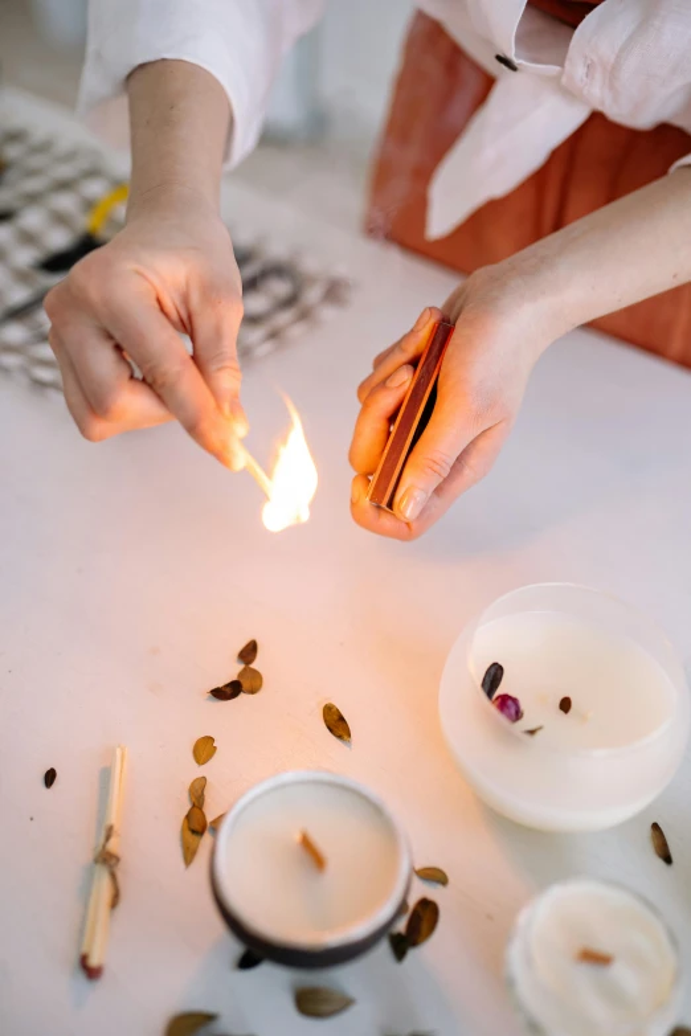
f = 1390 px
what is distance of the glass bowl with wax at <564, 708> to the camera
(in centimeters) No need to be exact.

The camera is separated from the glass bowl with wax at <564, 708> by 56 cm.

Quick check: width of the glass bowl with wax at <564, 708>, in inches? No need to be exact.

The true width of the glass bowl with wax at <564, 708> is 4 in.

